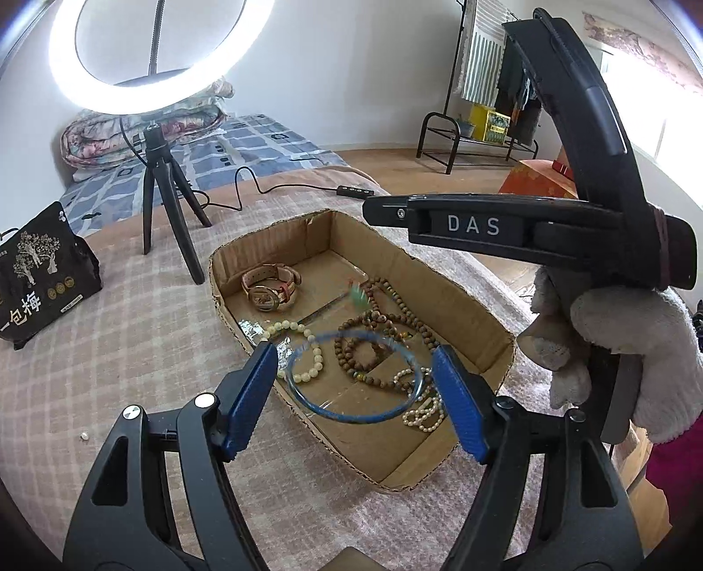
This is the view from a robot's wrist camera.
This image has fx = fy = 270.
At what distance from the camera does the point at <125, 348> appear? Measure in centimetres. 21.0 centimetres
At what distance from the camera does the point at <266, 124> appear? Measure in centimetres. 104.3 centimetres
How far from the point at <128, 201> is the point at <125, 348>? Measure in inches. 18.2 inches
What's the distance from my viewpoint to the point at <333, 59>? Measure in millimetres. 1261 millimetres
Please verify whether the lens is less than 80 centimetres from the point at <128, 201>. yes
